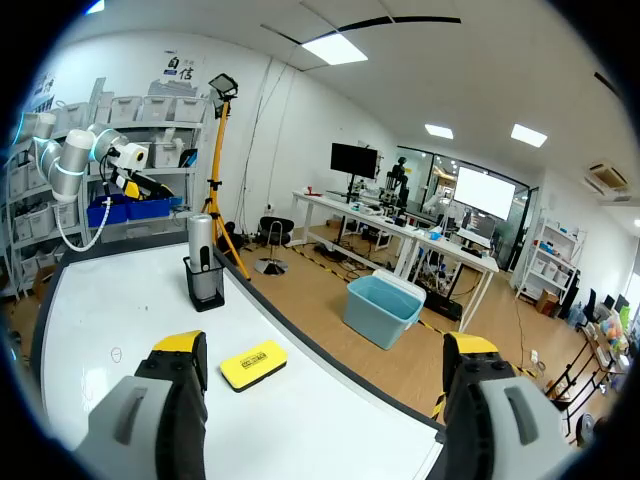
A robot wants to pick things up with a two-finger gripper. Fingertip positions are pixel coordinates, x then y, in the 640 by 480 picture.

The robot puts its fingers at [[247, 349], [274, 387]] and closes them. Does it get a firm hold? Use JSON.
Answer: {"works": true}

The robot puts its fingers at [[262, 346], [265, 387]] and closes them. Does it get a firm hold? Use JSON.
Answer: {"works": true}

